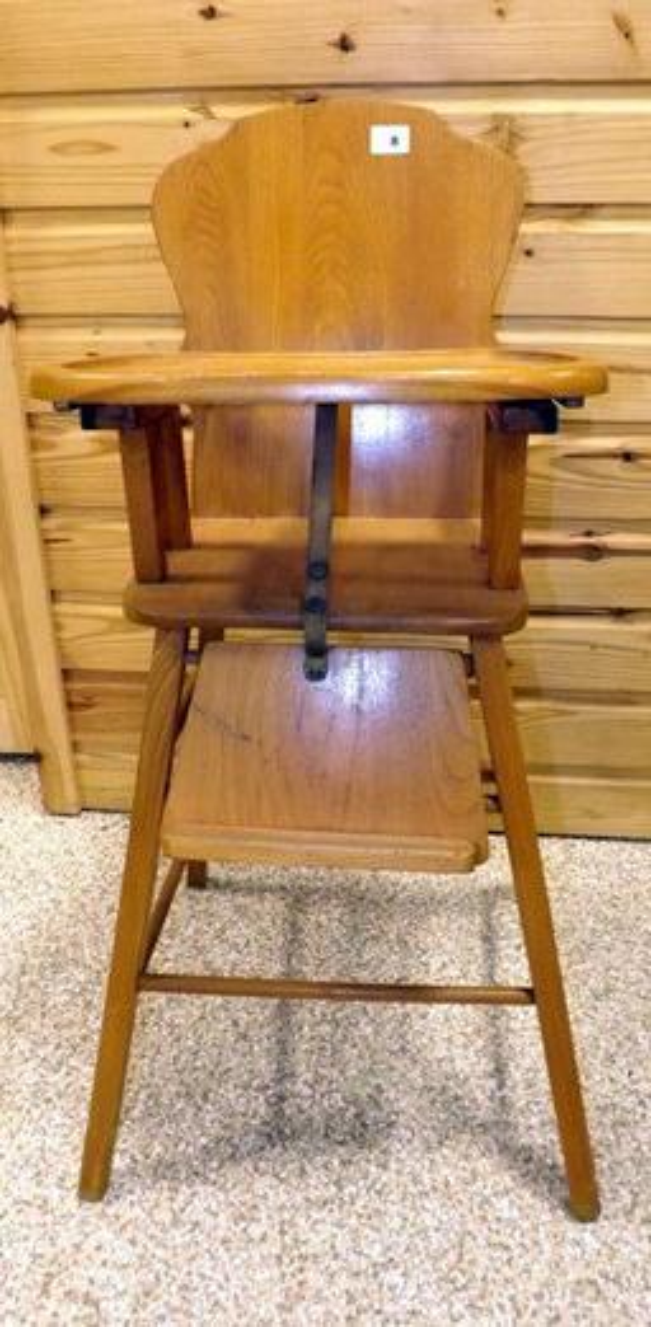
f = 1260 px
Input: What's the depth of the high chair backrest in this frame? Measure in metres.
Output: 1.24 metres
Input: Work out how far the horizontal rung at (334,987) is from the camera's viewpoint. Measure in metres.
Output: 1.15 metres
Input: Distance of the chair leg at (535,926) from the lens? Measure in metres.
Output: 1.10 metres
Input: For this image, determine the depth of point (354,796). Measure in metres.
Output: 1.06 metres
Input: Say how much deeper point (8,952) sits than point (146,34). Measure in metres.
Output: 0.20 metres
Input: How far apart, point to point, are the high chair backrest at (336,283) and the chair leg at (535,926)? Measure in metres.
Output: 0.65 metres
